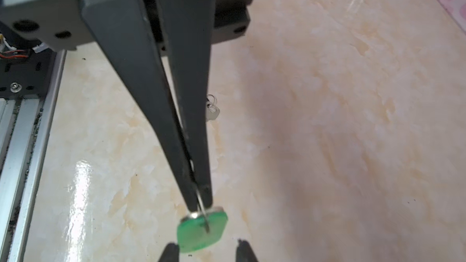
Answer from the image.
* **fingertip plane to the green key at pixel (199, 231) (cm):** 1
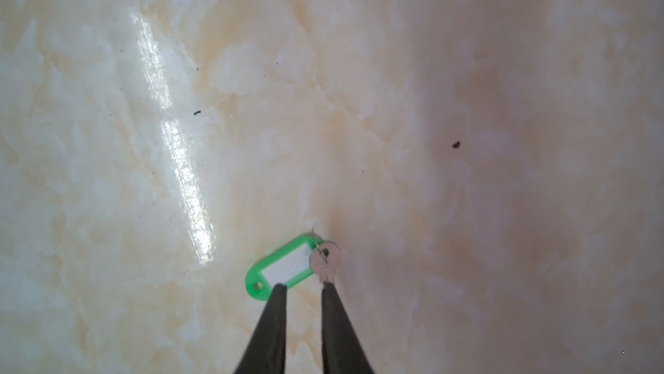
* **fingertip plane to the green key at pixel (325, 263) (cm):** 4
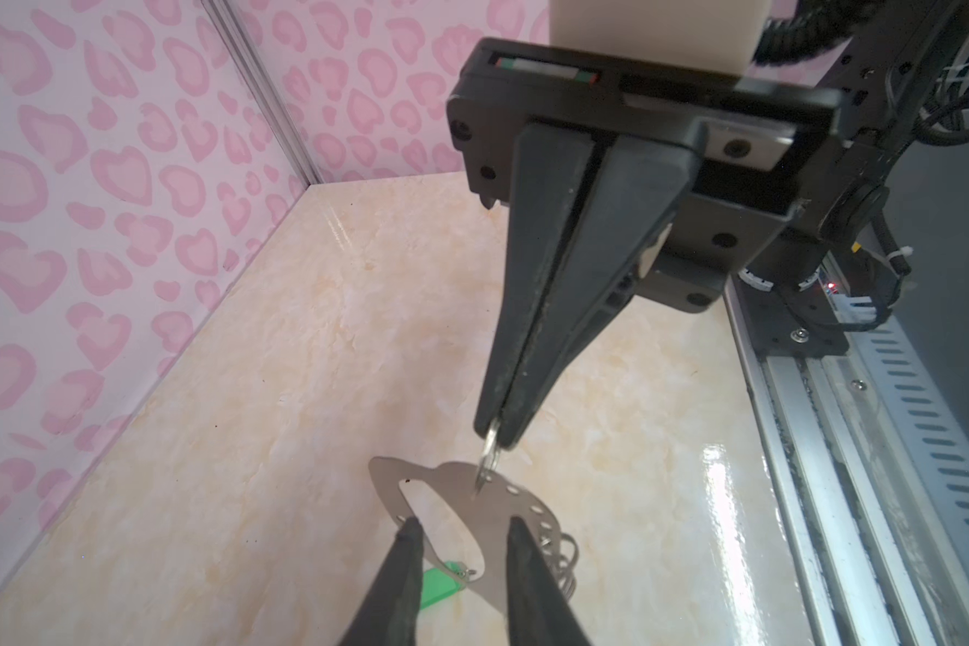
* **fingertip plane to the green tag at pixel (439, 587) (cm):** 11
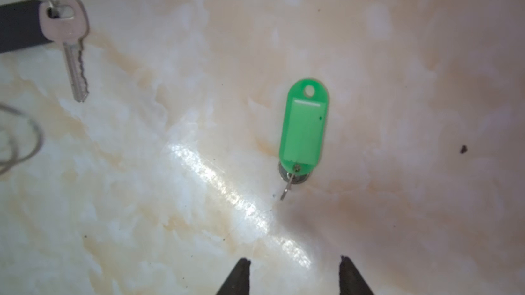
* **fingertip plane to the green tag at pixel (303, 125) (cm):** 5
